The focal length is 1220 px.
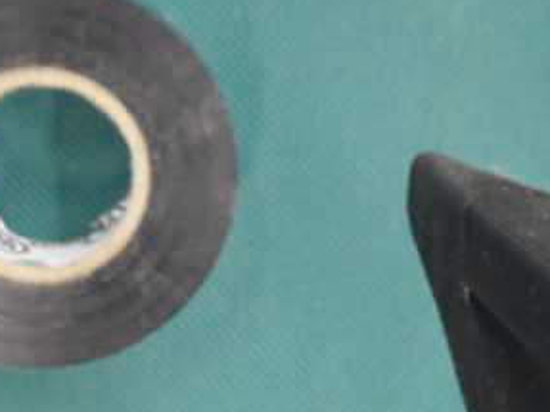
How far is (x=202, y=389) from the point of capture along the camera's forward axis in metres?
0.23

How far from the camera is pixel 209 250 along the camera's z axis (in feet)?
0.68

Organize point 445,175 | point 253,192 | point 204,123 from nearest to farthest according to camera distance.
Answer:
point 445,175
point 204,123
point 253,192

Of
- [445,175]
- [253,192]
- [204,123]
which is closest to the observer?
[445,175]

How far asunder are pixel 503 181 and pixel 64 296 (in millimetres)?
87

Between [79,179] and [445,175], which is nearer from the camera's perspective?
[445,175]

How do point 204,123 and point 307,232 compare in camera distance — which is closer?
point 204,123

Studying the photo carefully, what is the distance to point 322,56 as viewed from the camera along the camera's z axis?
8.76 inches

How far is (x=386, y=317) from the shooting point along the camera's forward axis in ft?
0.77

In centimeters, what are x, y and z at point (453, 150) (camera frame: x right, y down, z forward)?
(3.3, -1.0, 22.8)

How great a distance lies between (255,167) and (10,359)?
56mm

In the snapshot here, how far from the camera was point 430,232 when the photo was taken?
0.16 meters

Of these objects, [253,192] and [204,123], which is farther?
[253,192]

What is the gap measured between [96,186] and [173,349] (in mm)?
34

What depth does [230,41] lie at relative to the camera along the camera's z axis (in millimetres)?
220

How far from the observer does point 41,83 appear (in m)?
0.20

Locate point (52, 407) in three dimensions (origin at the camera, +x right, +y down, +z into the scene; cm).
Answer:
(-4.2, 3.8, 23.0)

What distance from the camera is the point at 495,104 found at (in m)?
0.23

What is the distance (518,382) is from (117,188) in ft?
0.34

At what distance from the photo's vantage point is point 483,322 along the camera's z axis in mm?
145

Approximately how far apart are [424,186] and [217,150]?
0.181 feet

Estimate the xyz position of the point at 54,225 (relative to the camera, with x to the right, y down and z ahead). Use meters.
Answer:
(-0.041, 0.004, 0.223)

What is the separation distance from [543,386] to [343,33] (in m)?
0.10
